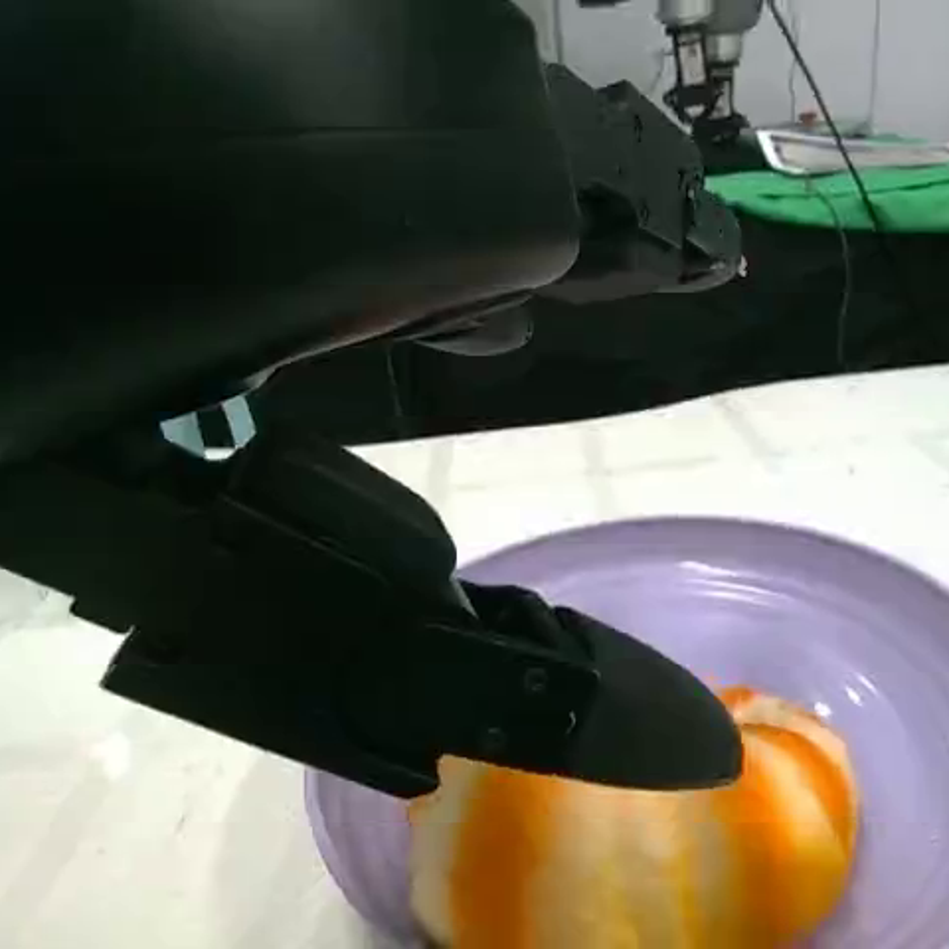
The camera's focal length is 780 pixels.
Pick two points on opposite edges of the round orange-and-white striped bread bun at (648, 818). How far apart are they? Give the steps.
Physical size: about 9.5 cm
Edge pixels: (410, 818), (857, 818)
Size in the image = 857 - 410 = 447 px
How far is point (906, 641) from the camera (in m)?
0.248
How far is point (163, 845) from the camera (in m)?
0.217
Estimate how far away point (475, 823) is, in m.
0.151
